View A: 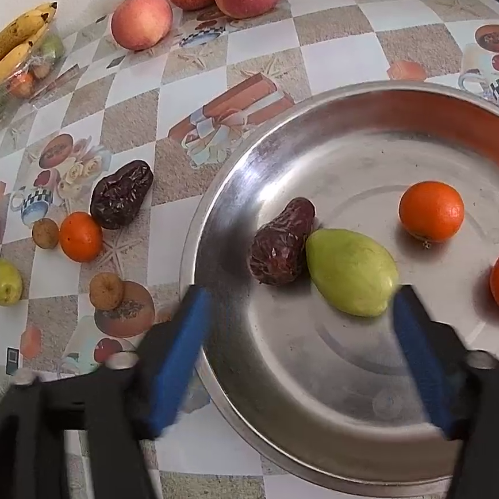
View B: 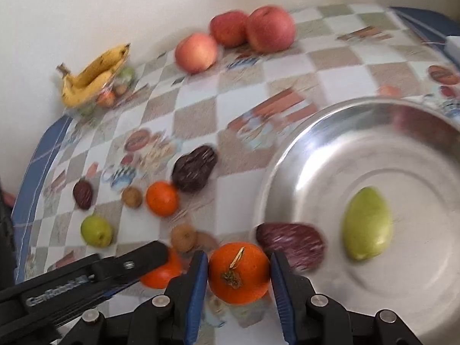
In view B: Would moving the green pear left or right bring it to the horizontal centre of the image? Left.
